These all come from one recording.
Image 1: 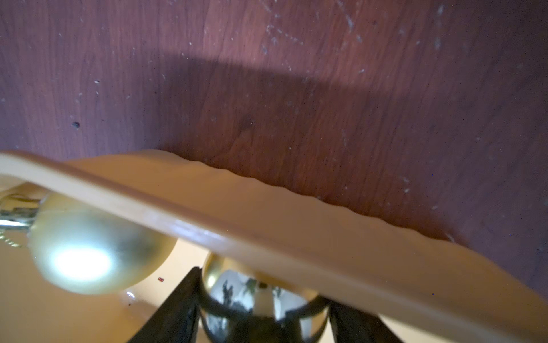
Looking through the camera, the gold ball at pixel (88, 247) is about 70 mm away.
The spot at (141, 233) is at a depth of 79 mm.
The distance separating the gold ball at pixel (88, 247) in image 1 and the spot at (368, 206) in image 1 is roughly 121 mm.
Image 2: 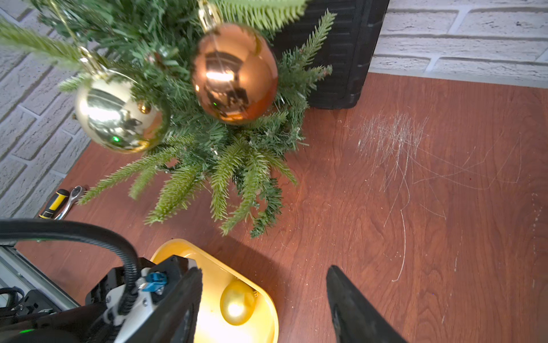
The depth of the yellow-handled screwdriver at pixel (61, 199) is 515 mm.
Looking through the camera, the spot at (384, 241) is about 335 mm away.
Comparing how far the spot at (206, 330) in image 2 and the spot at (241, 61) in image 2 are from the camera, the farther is the spot at (206, 330) in image 2.
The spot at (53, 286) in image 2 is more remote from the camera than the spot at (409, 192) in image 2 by 74 mm.
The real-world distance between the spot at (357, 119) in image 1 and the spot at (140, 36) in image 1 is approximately 111 mm.
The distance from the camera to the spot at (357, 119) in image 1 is 88 mm.
